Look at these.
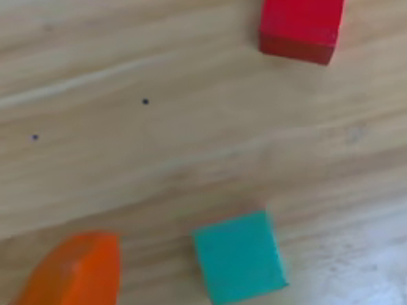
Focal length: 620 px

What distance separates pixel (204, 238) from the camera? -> 0.310 meters
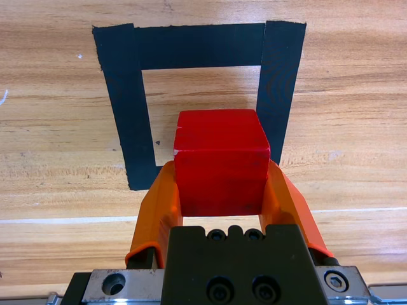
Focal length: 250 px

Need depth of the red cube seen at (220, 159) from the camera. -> 0.106 meters
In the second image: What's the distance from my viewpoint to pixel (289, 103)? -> 0.142 meters
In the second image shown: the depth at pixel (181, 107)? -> 0.142 meters
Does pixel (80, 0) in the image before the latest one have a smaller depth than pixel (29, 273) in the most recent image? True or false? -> false
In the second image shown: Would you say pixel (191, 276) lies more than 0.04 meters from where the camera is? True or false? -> true
